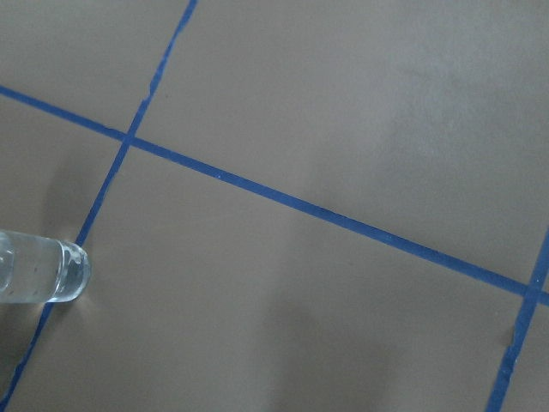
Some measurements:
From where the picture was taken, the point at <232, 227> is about 37.9 cm away.
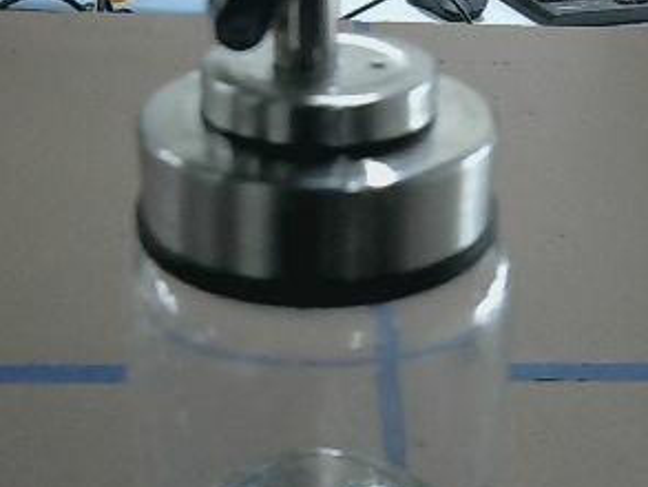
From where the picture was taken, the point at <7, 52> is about 63.5 cm away.
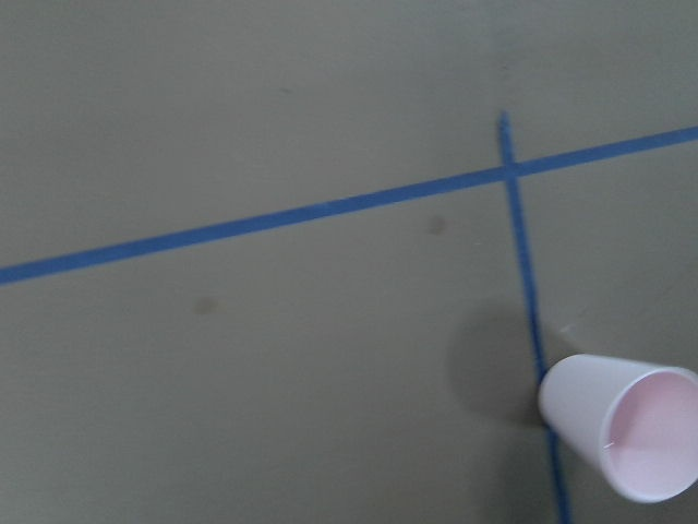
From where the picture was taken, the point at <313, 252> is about 33.2 cm away.
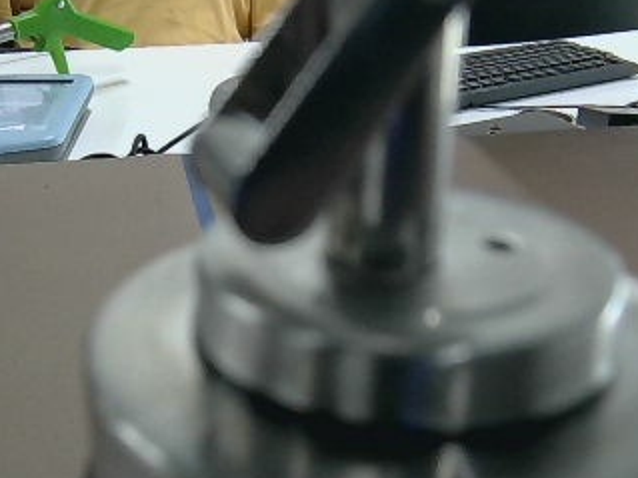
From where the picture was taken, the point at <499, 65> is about 118.0 cm away.
